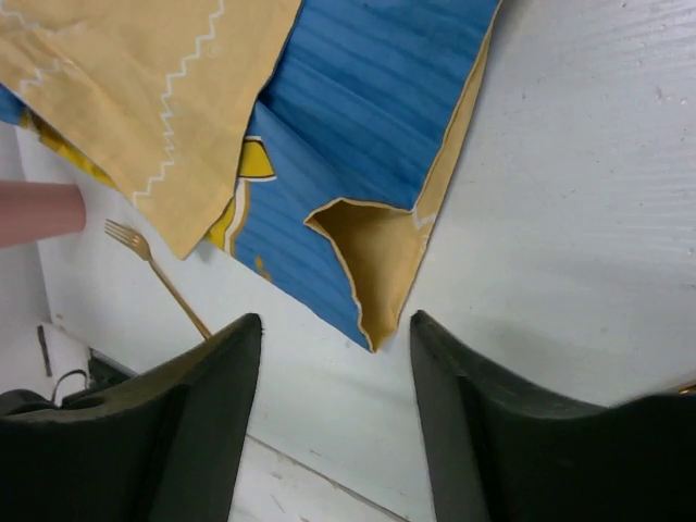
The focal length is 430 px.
**Question:** Next: depth of the spot at <134, 117> minus depth of the spot at <358, 375>. In centimeters, please.
**Answer:** 7.0

**Question:** The spot at <457, 210> and the spot at <564, 131>: distance? In centimeters, please.
**Answer:** 6.0

**Question:** Report the depth value at the spot at <541, 318>. In centimeters, please.
**Answer:** 20.3

**Question:** Checking: how far is the spot at <390, 248> from my camera right now? In centimeters, please.
**Answer:** 24.3

**Question:** distance camera the spot at <457, 210>
In centimeters, please.
**Answer:** 21.9

**Question:** Who's closer to the camera, the spot at <564, 131> or the spot at <284, 276>?
**Answer:** spot at <564, 131>

**Question:** From the spot at <134, 117>, how far is the spot at <358, 375>? In centimeters, please.
**Answer:** 28.0

